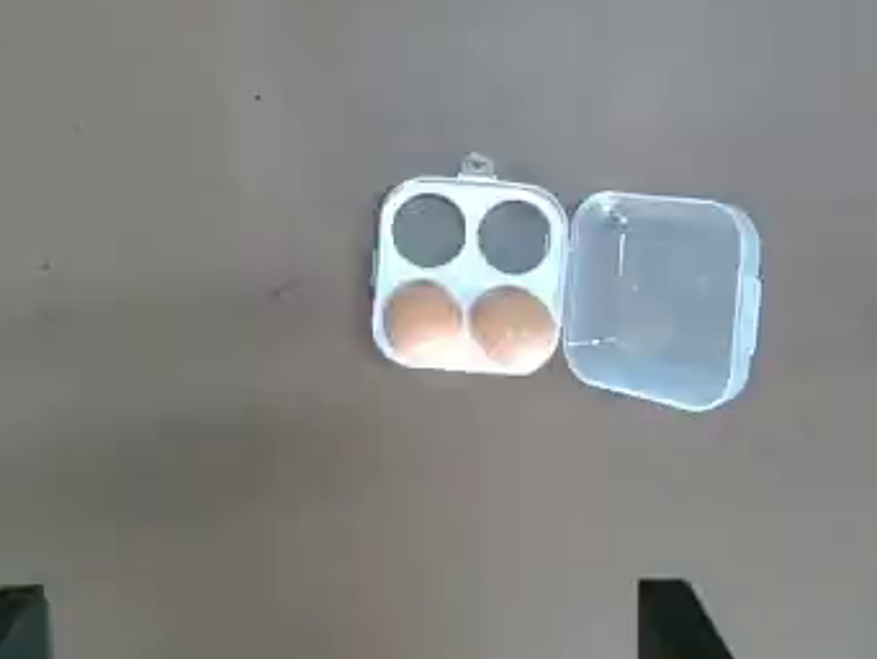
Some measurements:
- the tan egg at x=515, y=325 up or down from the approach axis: Down.
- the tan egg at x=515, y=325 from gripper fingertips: 37.6 centimetres.
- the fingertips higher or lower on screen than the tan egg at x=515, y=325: Lower.
